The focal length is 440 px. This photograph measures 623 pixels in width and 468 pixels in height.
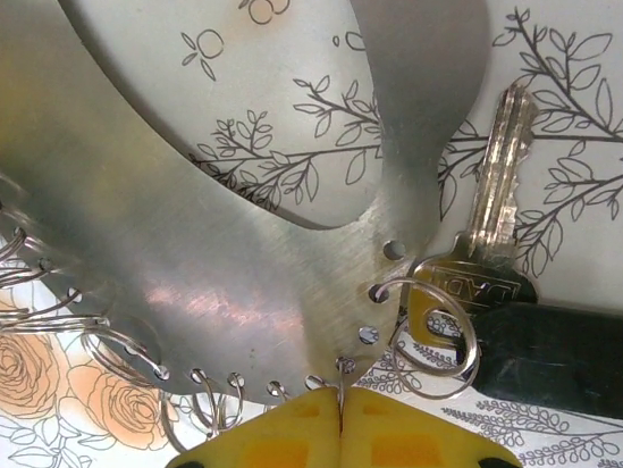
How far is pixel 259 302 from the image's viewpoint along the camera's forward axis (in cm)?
10.1

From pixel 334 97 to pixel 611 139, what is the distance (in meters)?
0.05

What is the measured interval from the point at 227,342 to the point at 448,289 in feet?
0.17

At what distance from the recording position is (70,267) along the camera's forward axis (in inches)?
4.45

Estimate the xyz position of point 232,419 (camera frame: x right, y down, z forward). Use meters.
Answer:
(-0.020, 0.048, 0.113)

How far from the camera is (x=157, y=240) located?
0.10 meters

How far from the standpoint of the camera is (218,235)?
0.329 ft

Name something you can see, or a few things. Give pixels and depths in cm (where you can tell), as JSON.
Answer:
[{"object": "silver key", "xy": [496, 186], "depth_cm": 8.3}, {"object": "black tag", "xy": [570, 361], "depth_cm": 8.3}, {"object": "larger split ring", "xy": [434, 333]}]

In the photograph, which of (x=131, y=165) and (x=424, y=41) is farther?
(x=131, y=165)

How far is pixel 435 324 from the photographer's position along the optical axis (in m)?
0.09

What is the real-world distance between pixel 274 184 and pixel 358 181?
0.72 inches

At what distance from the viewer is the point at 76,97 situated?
0.333 feet

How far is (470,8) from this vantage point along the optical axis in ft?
0.25

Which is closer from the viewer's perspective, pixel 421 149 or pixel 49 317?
pixel 421 149

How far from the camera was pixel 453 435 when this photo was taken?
0.07m

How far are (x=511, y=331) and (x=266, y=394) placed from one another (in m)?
0.06

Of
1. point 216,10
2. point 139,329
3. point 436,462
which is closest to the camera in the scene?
point 436,462

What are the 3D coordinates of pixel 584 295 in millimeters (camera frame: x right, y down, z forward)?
(53, 12, 83)
